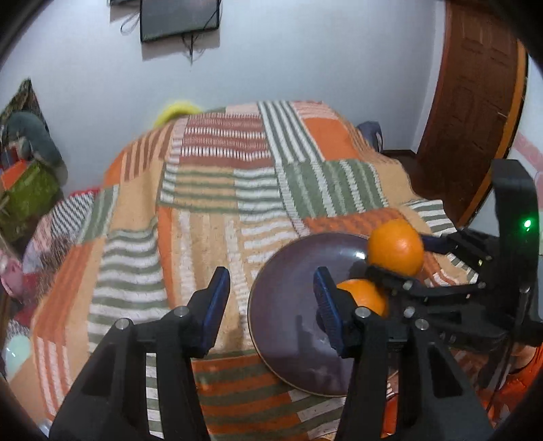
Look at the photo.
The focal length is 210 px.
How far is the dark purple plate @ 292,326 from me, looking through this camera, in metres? Roughly 0.188 m.
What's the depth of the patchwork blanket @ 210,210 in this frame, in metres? That's 0.291 m.
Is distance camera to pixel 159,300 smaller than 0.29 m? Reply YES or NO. YES
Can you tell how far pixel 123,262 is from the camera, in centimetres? 22.2 cm from the camera.
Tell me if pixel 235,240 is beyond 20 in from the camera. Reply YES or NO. NO
